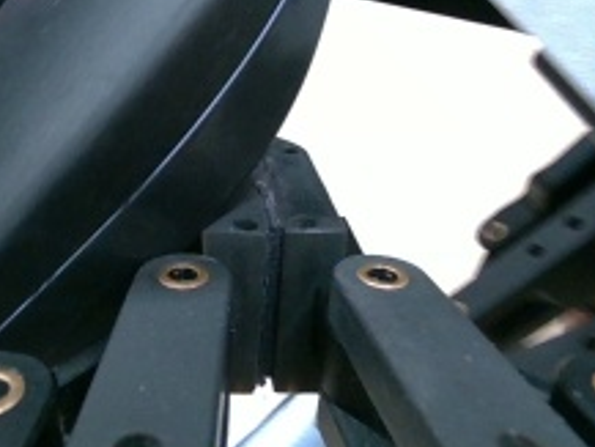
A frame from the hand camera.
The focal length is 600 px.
From the camera's viewpoint, the farther of the point at (242, 404) and the point at (464, 135) is the point at (464, 135).
The camera's distance to the point at (256, 34) comes out to 82mm.
From the lens, the point at (588, 234) is about 135mm away.
Of the two, the point at (440, 94) and the point at (193, 245), the one nearest the camera is the point at (193, 245).
